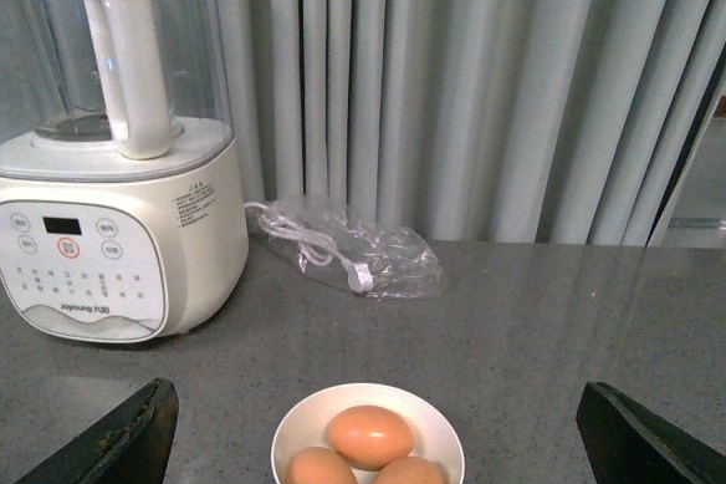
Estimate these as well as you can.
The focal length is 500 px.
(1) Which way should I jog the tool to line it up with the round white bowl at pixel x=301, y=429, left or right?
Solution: left
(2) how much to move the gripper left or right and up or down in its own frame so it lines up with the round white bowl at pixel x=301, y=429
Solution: 2.7 cm to the left, then 18.3 cm down
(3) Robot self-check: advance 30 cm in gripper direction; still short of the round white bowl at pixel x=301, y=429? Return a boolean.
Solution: false
